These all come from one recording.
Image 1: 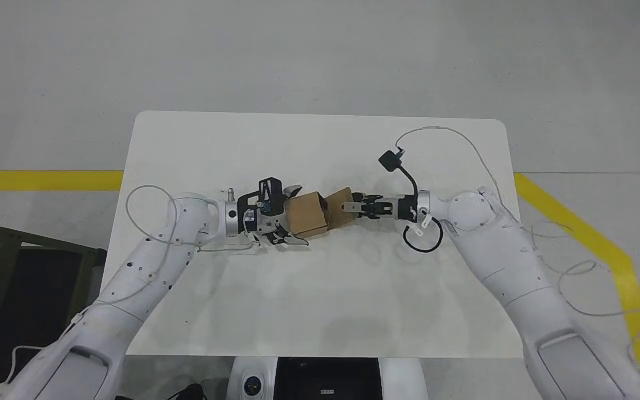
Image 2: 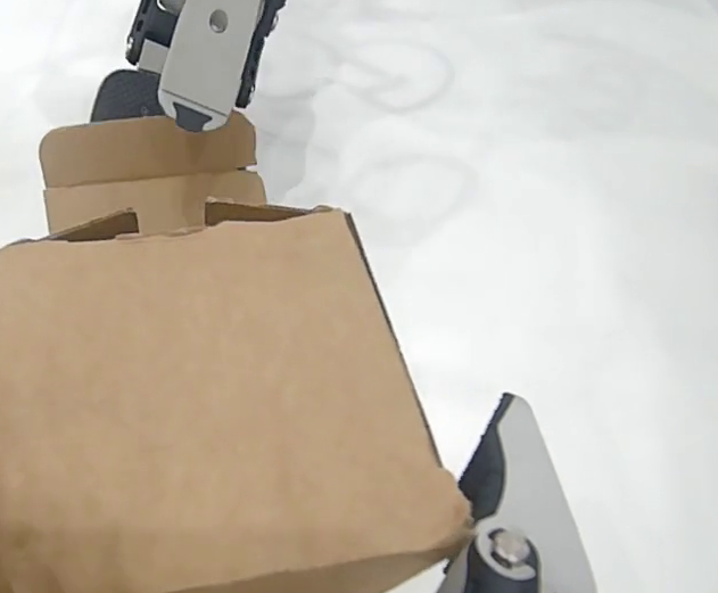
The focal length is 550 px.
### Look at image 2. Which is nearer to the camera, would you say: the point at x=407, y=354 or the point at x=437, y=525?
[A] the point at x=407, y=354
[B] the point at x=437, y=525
B

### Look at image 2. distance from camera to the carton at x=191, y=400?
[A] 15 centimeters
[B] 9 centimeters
B

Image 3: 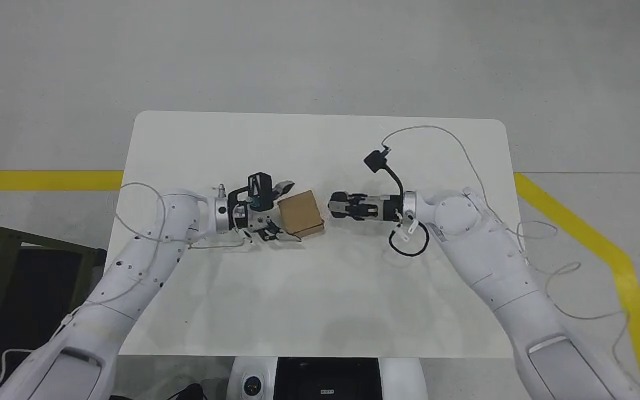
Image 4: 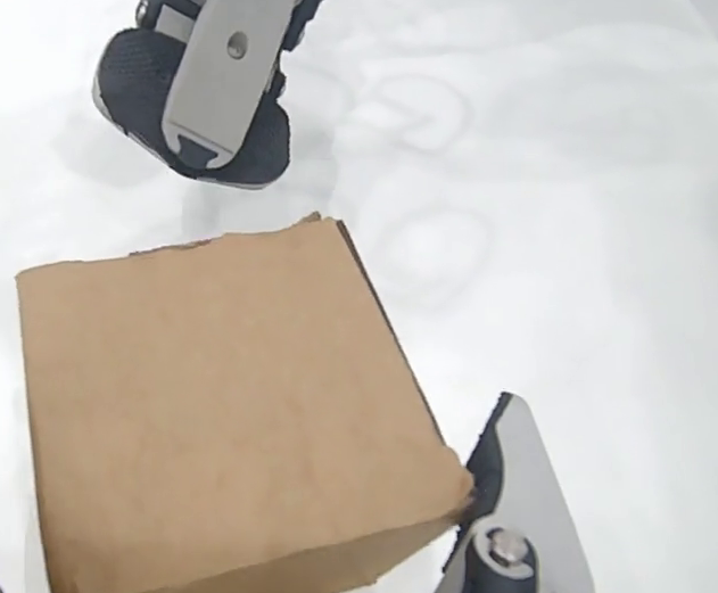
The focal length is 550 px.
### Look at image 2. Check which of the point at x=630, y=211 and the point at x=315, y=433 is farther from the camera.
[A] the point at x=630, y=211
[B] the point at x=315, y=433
A

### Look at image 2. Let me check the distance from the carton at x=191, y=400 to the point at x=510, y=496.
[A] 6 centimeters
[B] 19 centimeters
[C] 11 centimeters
A

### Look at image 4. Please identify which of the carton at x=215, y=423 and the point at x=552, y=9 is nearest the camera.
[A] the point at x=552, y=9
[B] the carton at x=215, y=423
B

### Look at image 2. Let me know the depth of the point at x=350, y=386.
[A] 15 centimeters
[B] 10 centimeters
B

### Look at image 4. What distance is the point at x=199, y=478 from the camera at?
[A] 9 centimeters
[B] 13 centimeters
A

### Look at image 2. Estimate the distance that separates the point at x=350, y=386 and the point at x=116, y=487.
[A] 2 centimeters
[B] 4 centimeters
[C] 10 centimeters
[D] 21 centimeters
B

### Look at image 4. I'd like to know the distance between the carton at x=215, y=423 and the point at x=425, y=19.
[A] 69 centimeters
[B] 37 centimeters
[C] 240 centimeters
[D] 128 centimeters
B

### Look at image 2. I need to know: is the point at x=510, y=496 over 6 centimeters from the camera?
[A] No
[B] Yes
B

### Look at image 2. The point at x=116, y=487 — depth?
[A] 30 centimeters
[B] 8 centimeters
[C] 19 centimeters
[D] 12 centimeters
B

